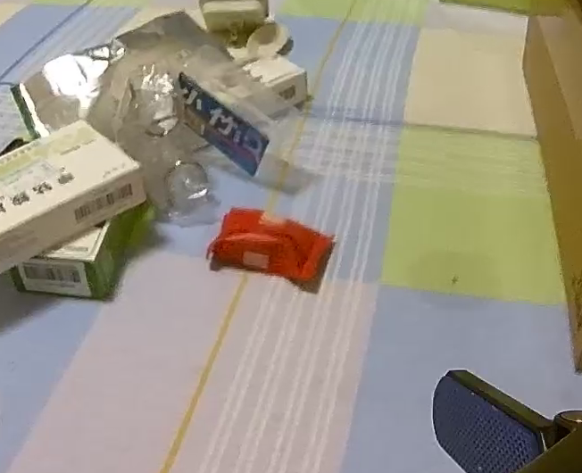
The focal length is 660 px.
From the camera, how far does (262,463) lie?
282 mm

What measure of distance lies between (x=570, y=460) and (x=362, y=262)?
301 mm

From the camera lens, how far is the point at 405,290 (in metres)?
0.363

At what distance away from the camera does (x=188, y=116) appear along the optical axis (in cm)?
43.2

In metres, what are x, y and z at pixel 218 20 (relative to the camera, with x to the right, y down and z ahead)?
(-0.062, -0.191, 0.565)

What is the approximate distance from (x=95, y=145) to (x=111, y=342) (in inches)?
4.59

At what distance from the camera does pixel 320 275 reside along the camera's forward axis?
372 millimetres

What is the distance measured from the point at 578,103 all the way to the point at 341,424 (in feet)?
0.718

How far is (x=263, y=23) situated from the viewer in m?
0.584

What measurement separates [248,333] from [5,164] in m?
0.170

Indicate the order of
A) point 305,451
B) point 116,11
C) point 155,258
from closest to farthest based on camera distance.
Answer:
point 305,451 → point 155,258 → point 116,11

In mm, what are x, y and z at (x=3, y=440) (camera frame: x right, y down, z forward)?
(-134, 98, 285)

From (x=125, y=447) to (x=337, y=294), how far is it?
0.140 meters

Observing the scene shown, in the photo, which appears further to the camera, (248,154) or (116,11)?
(116,11)

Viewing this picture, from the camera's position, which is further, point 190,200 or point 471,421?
point 190,200

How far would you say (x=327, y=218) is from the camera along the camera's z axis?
409mm

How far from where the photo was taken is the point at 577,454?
0.081 meters

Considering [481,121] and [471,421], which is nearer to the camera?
[471,421]

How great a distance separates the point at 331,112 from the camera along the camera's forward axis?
500mm

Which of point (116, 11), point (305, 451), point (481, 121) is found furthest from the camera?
point (116, 11)

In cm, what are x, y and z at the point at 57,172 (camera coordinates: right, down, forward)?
(-12.8, -3.5, 35.1)

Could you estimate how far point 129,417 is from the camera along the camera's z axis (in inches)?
11.73

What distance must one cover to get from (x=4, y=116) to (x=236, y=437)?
35.3 centimetres
